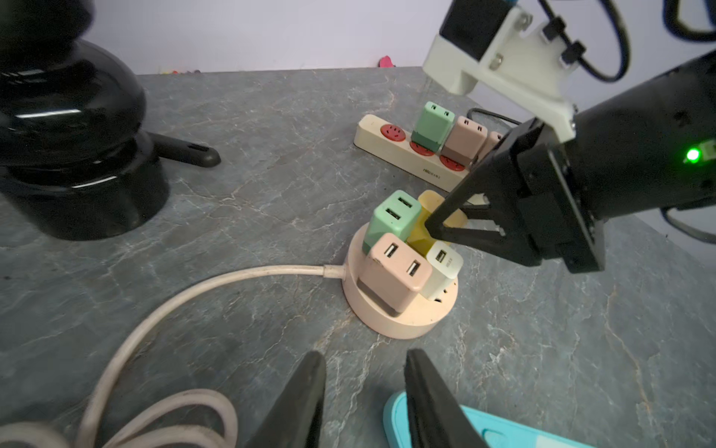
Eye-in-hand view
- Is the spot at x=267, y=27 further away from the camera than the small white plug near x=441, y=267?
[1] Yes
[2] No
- 1
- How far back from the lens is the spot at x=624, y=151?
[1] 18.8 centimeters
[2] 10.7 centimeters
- 2
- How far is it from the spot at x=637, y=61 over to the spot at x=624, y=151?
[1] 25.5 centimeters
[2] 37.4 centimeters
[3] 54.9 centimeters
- 3
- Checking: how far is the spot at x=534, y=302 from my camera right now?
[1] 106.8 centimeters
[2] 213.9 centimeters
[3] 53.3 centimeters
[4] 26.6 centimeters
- 4
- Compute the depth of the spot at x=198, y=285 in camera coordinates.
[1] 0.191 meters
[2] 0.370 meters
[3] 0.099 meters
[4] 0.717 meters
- 1
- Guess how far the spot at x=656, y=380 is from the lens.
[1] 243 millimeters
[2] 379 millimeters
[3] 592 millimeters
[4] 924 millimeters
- 1
